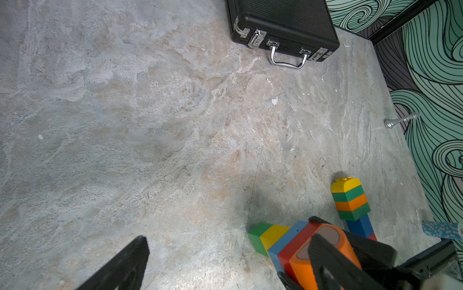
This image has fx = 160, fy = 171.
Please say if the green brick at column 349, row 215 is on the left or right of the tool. I'd say right.
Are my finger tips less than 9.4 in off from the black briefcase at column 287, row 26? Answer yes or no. no
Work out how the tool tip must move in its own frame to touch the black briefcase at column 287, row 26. You'd move 0.131 m to the right, 0.151 m up and 0.377 m forward.
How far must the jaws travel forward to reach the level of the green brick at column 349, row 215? About 0.188 m along the axis.
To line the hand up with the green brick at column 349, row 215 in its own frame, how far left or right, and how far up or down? To line the gripper up with the green brick at column 349, row 215 in its own frame, it should move 0.262 m to the right and 0.192 m down.
